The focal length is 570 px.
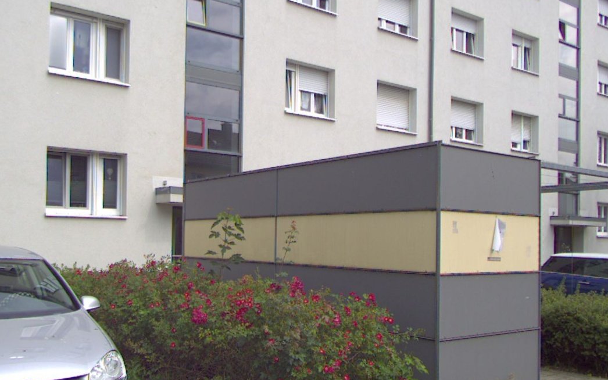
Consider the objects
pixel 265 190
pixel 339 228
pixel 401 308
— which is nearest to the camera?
pixel 401 308

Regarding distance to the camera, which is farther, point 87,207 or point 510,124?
point 510,124

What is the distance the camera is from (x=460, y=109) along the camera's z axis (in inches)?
805

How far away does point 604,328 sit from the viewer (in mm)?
7195

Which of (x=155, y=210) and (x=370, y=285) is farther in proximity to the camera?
(x=155, y=210)

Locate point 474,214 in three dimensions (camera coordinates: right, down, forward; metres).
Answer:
(1.53, 0.22, 5.58)

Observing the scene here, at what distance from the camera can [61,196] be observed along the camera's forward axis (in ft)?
37.2

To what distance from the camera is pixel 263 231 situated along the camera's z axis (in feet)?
22.9

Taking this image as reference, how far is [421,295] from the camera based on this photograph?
17.1ft

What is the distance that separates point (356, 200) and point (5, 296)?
3415 mm

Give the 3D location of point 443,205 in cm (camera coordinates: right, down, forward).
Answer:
(120, 14, 529)

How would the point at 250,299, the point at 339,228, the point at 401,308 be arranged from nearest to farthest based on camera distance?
the point at 250,299, the point at 401,308, the point at 339,228

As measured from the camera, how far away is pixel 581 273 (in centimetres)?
1297

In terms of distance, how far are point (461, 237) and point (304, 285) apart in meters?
1.48

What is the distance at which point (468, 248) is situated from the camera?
5.52 metres

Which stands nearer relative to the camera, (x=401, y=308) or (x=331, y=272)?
(x=401, y=308)

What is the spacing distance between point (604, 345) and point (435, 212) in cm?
338

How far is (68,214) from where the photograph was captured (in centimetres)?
1109

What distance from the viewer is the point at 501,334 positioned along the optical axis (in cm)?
576

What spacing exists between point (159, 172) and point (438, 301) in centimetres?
868

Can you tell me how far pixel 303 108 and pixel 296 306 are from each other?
463 inches

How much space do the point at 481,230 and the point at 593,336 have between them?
2.71m

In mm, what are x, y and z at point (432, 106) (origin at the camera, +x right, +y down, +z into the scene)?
(3922, -2494, 19078)
